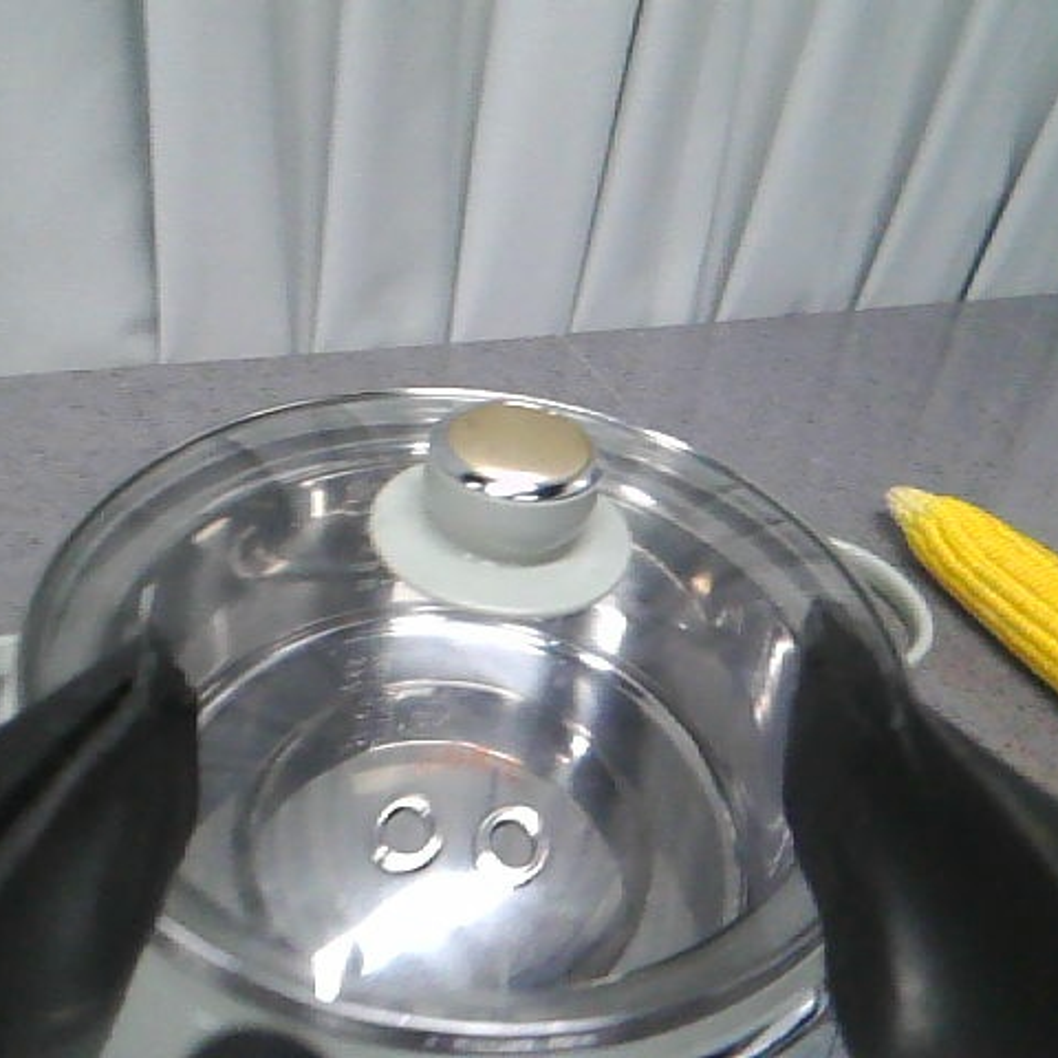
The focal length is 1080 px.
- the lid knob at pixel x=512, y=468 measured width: 1.7 in
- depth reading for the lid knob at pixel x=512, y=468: 10.4 in
